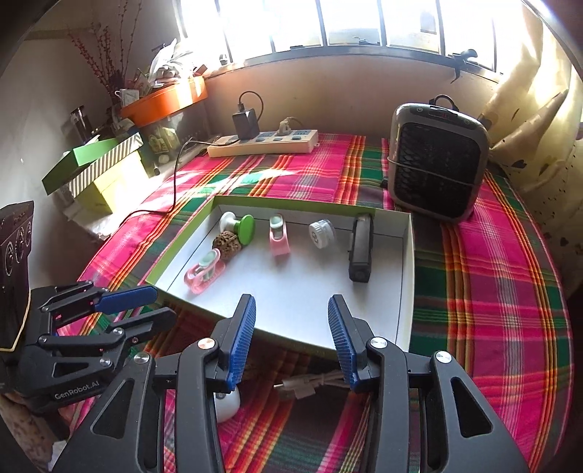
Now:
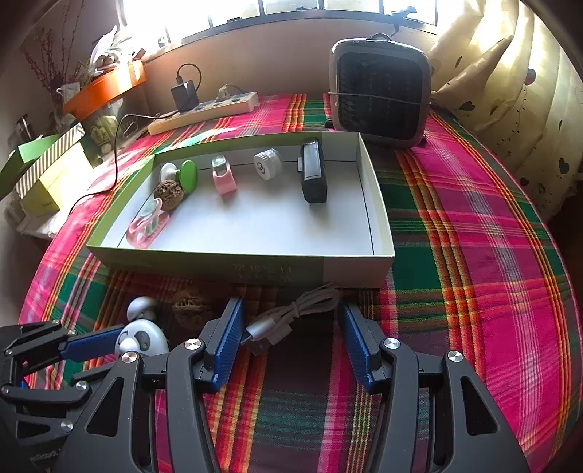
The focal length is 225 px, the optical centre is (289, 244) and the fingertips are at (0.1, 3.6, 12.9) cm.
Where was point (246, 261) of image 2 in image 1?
[290, 342]
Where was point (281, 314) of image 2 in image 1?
[310, 378]
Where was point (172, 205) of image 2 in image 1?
[228, 256]
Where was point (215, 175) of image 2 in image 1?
[271, 237]
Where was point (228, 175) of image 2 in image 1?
[284, 239]
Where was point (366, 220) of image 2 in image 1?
[398, 307]
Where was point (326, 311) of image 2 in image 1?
[345, 387]
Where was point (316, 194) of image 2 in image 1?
[360, 277]
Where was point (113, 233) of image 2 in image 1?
[171, 269]
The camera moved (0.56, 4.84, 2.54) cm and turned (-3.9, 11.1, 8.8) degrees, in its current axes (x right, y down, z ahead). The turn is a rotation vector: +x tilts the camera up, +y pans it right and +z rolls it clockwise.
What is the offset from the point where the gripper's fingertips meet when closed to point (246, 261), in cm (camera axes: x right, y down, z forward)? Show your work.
In image 1: (290, 342)
Lens distortion: too large to triangulate
Depth ≈ 11.9 cm
Right of the camera = (x - centre x) * depth / focal length = (246 - 289) * 11.9 / 225 = -2.3 cm
Down from the camera = (y - centre y) * depth / focal length = (261 - 244) * 11.9 / 225 = 0.9 cm
From the fingertips = (right, down, depth) - fingertips = (-2.3, 0.9, 11.9) - (0.1, 3.6, 12.9) = (-2.4, -2.7, -1.0) cm
Between the fingers? no
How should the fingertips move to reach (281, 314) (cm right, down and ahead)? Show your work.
In image 1: (310, 378)
Lens distortion: too large to triangulate
Depth ≈ 12.0 cm
Right of the camera ≈ -0.5 cm
Down from the camera ≈ 3.9 cm
From the fingertips = (right, down, depth) - fingertips = (-0.5, 3.9, 12.0) - (0.1, 3.6, 12.9) = (-0.6, 0.3, -0.9) cm
Between the fingers? yes
